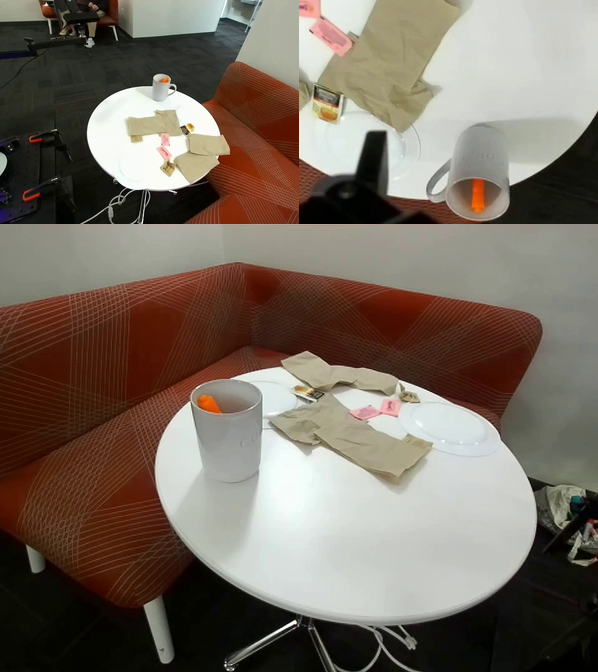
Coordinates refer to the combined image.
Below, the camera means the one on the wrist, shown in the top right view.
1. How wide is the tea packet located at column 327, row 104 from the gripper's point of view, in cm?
5.1 cm
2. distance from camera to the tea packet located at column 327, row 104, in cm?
72.1 cm
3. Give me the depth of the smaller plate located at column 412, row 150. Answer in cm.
75.6 cm
